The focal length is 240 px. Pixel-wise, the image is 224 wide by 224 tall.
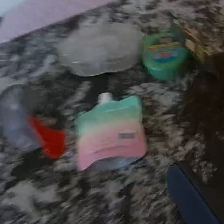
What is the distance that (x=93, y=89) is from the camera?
33.1cm

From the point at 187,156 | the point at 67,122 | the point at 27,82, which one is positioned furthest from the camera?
the point at 27,82

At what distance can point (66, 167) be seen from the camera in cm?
27.4

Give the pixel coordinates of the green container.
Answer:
(165, 57)

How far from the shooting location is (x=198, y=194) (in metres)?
0.089

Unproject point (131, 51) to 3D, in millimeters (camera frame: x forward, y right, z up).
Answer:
(317, 28, 80)

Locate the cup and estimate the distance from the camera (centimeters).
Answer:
(15, 116), 27.6 centimeters

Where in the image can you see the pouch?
(111, 133)

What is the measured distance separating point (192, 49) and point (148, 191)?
167mm

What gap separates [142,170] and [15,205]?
0.160 m

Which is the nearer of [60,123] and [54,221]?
[54,221]

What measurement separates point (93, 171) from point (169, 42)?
18.1cm

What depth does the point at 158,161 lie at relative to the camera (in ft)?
0.788

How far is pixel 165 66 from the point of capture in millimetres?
274

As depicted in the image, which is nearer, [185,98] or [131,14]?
[185,98]

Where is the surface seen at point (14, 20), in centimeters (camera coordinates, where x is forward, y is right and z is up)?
(61.5, -27.7, 26.6)

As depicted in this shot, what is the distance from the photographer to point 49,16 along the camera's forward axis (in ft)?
1.739

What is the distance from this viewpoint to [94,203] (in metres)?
0.237

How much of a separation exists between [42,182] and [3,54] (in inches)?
14.53

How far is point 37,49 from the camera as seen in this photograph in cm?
45.8
